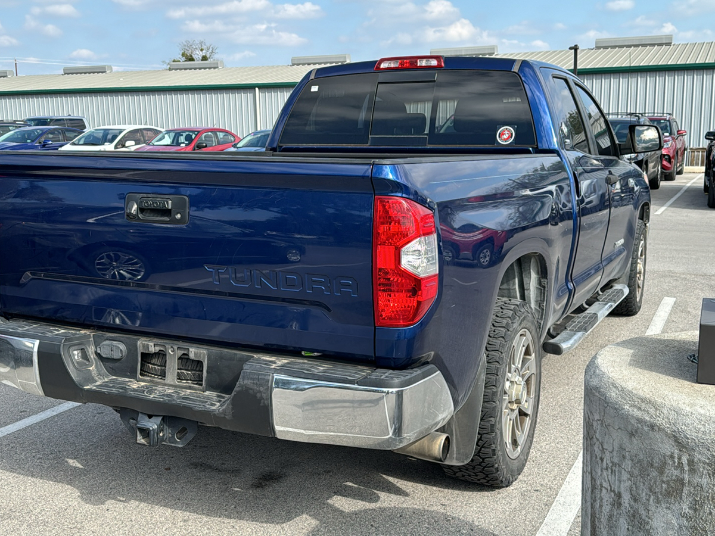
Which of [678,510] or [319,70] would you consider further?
[319,70]

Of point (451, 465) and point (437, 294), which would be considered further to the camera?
point (451, 465)

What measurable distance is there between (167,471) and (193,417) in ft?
3.35

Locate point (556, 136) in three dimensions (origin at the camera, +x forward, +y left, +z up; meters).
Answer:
(4.58, -1.14, 0.76)

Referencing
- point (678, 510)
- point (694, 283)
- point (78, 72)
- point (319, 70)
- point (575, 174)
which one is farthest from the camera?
point (78, 72)

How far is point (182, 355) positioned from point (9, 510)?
113 cm

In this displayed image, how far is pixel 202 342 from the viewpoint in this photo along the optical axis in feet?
10.3

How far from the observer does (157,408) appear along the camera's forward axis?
308cm

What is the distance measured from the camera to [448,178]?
119 inches

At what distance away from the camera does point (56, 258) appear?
335cm

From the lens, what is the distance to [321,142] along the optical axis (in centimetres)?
512

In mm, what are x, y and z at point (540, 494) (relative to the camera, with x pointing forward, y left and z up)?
(3627, -830, -1028)

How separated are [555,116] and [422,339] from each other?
2377 mm

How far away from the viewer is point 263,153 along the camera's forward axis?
184 inches

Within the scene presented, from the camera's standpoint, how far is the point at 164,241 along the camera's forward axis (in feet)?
10.1

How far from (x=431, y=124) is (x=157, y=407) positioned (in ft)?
8.43

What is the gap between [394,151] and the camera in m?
4.88

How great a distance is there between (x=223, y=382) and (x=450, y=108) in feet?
8.02

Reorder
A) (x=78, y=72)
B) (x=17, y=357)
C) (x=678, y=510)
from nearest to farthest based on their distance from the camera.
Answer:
(x=678, y=510) < (x=17, y=357) < (x=78, y=72)

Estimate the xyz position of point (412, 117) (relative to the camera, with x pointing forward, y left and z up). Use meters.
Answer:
(4.90, -0.34, 0.93)

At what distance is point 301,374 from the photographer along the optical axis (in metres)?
2.81

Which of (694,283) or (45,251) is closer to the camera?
(45,251)

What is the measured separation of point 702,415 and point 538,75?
124 inches
